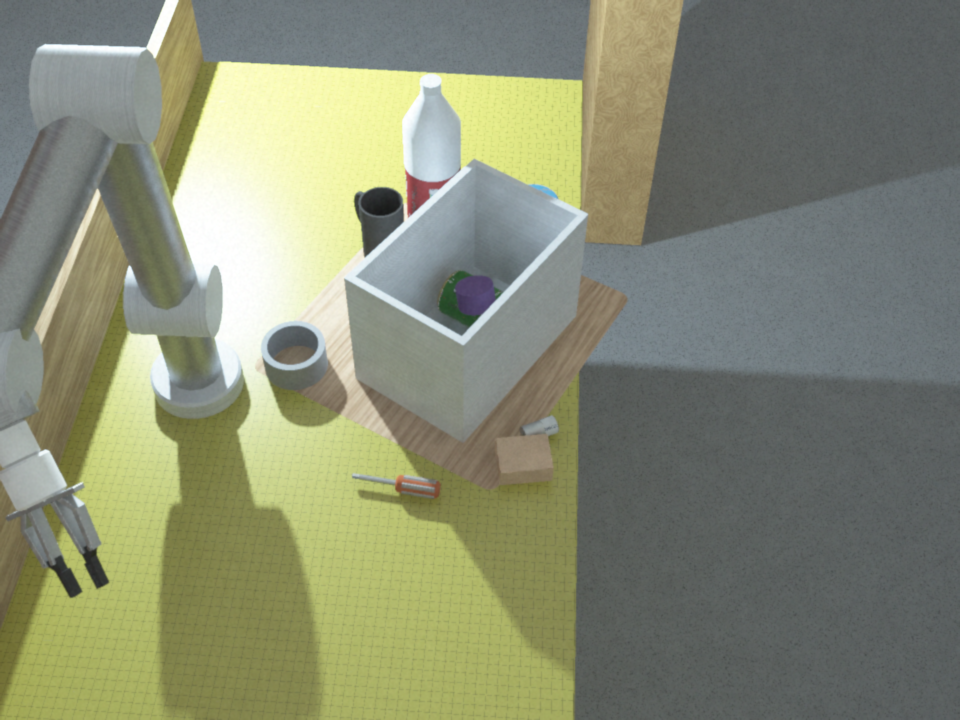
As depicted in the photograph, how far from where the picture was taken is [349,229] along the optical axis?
1.915m

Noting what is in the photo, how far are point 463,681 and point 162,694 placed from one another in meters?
0.369

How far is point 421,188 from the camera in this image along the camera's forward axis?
5.833ft

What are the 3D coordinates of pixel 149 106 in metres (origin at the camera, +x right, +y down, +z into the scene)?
(-0.357, -0.274, 1.239)

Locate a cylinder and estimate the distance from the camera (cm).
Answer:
(475, 294), 166.2 cm

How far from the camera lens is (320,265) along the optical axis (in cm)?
186.2

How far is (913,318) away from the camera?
297.1 cm

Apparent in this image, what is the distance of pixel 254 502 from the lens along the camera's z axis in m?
1.579

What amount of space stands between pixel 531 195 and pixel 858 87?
2288 millimetres

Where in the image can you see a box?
[524,459]

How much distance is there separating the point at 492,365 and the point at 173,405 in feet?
1.518

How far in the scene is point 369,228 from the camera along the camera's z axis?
1799mm

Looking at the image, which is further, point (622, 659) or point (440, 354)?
point (622, 659)

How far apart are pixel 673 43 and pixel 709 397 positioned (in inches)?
33.17

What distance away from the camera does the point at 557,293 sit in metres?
1.679

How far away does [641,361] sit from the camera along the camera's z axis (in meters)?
2.869

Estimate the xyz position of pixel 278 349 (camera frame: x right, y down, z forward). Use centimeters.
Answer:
(-30.6, -1.6, 174.1)

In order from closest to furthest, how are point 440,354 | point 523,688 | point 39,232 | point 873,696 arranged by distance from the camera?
point 39,232 → point 523,688 → point 440,354 → point 873,696

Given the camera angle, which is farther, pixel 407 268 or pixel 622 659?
pixel 622 659
